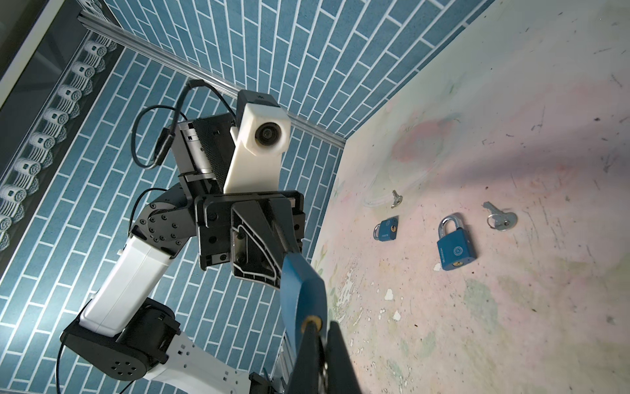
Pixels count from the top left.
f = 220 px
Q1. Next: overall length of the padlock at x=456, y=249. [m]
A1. 0.065 m

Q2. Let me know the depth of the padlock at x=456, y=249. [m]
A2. 0.254 m

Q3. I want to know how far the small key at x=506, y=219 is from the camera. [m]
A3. 0.226 m

